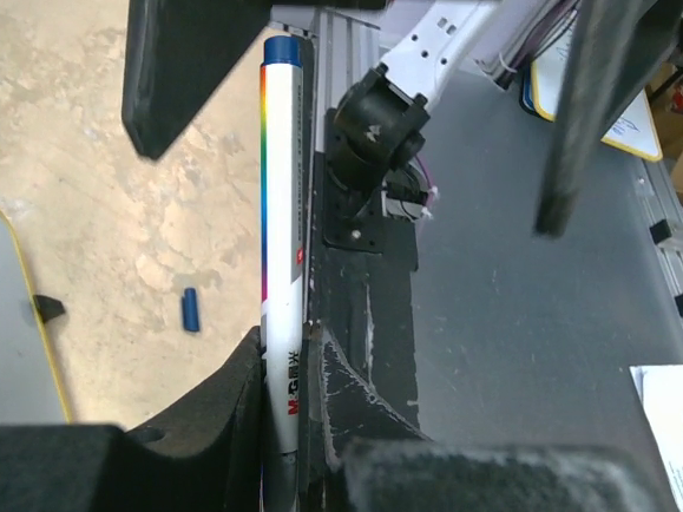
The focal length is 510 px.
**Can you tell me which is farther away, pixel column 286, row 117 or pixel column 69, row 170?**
It's pixel column 69, row 170.

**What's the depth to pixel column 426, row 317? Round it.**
The camera is 54 cm from pixel column 426, row 317.

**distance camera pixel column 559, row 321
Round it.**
I'd say 61 cm.

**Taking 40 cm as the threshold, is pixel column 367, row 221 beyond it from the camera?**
yes

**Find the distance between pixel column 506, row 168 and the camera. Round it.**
70 cm or so.

